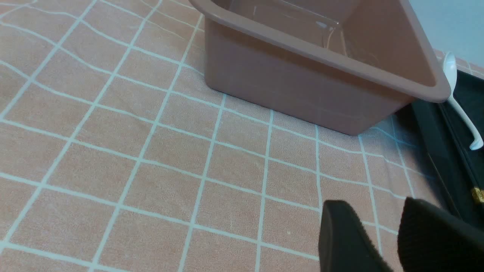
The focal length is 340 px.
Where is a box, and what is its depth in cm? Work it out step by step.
Pixel: (288, 87)
Endpoints: (205, 67), (441, 67)
Apparent span = 441 − 205 = 236 px
Actual span ≈ 20.7 cm
Distance = focal length × actual span ÷ apparent span = 340 × 20.7 ÷ 236 = 29.8 cm
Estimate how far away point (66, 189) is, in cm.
21.0
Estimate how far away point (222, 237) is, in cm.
22.4
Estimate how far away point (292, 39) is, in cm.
24.9
